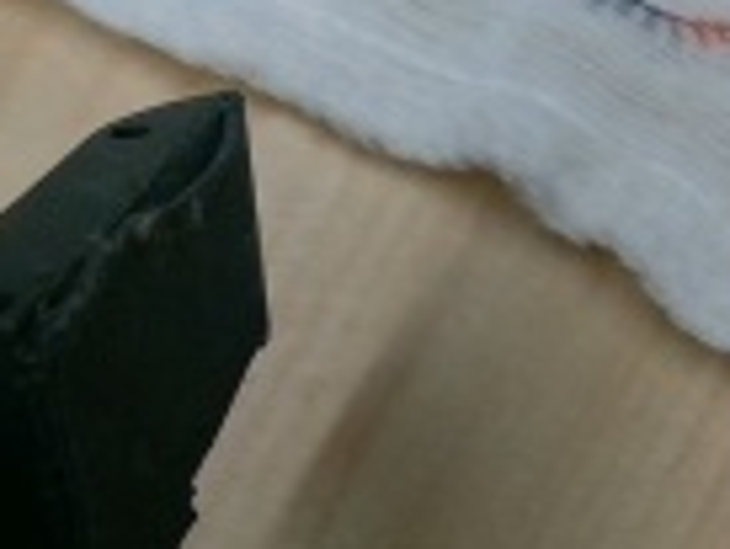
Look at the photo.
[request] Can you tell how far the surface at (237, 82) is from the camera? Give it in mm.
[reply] 136 mm
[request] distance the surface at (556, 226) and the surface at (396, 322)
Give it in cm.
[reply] 2.0 cm
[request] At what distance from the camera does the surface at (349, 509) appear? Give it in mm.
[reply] 117 mm
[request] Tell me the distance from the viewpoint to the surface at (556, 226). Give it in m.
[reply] 0.123 m
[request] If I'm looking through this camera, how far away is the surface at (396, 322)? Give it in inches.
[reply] 4.8 in
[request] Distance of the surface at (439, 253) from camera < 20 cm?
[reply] Yep
